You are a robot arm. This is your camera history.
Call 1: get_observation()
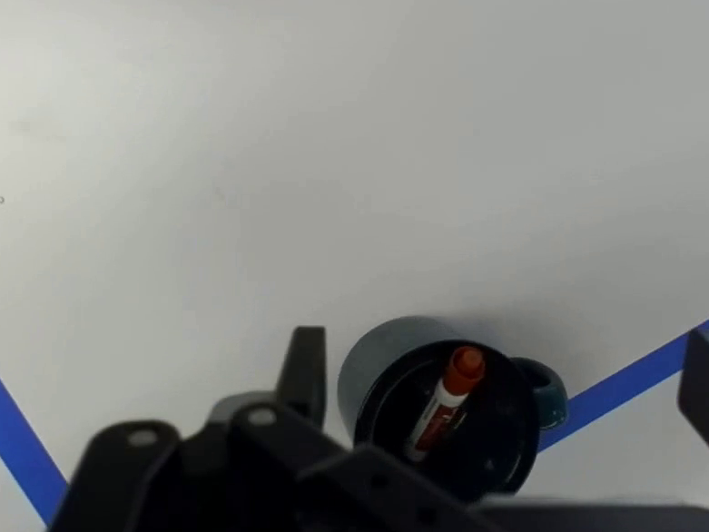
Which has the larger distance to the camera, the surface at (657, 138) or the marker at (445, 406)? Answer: the surface at (657, 138)
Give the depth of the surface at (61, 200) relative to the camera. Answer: 387 millimeters
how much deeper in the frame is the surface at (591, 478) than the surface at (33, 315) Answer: 81 millimeters
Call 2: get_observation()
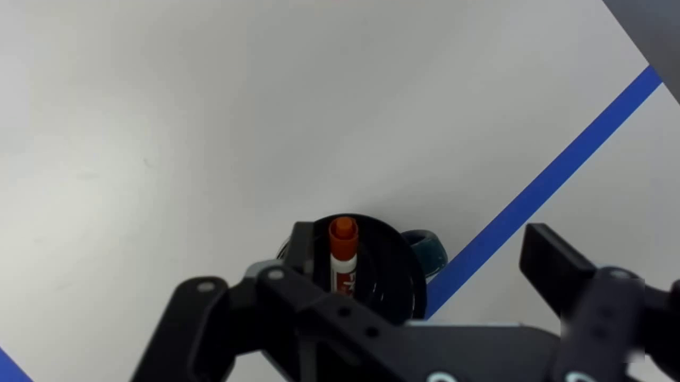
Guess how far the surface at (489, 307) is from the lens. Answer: 364 millimeters
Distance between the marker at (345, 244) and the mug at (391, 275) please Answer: 50 millimeters
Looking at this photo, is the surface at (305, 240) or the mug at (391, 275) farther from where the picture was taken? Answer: the mug at (391, 275)
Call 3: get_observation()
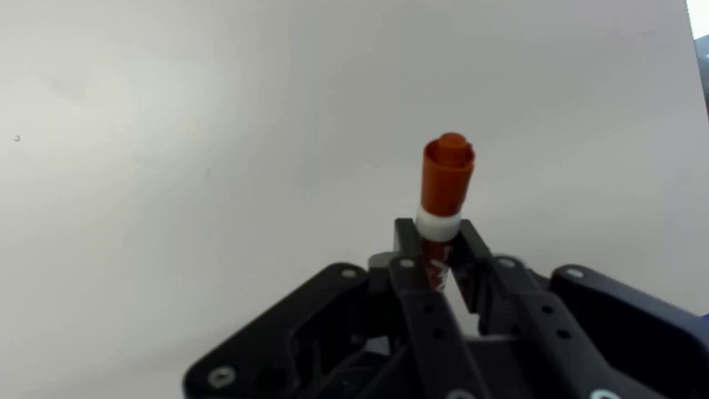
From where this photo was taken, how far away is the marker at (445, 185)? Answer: 140 millimeters
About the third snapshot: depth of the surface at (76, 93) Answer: 273 millimeters
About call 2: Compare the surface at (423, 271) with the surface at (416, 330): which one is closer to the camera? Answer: the surface at (416, 330)
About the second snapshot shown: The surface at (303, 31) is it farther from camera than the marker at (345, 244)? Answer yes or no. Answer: yes
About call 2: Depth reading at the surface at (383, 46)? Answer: 352 millimeters
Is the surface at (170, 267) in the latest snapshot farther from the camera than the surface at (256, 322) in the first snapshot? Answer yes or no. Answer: no
